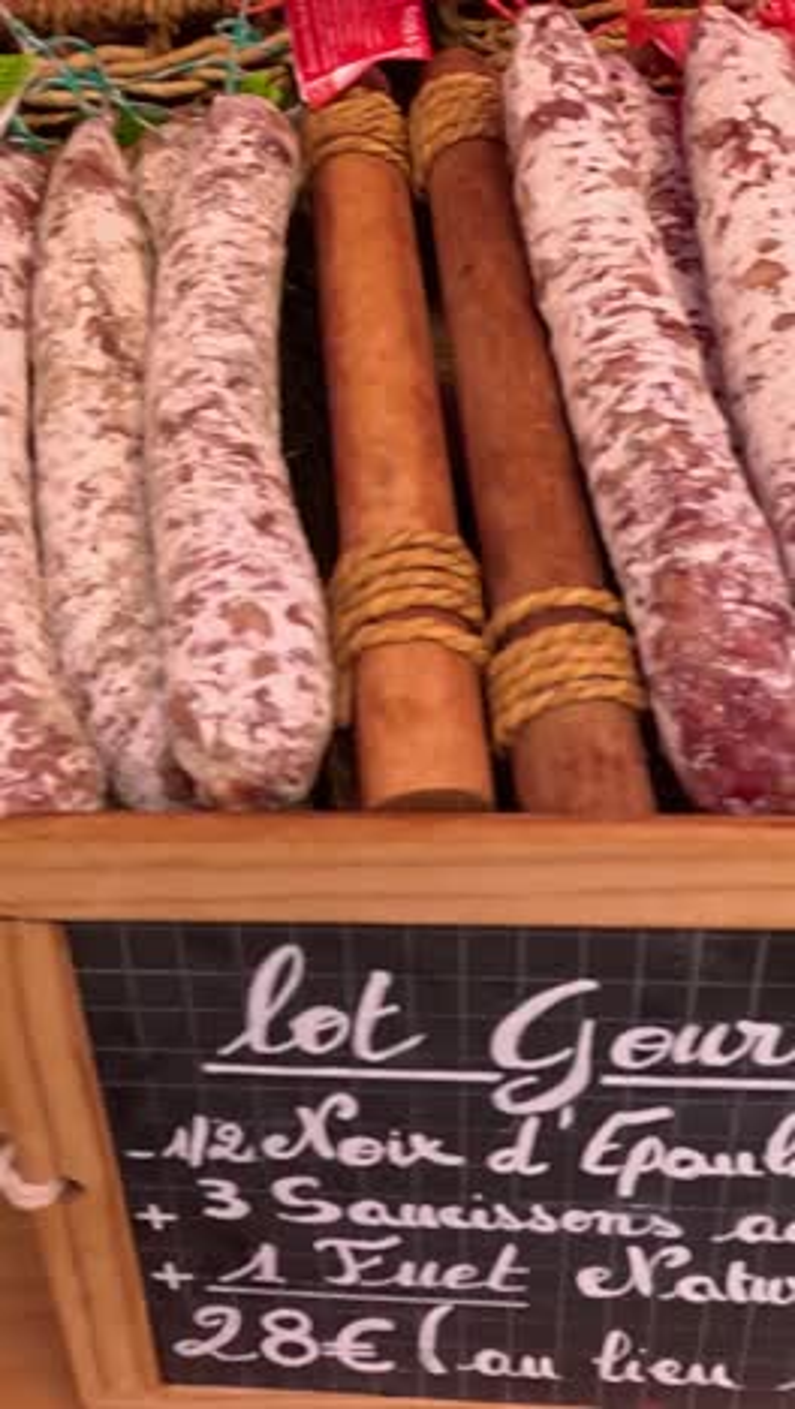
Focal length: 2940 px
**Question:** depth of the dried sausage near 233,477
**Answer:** The camera is 71.4 centimetres from the dried sausage near 233,477.

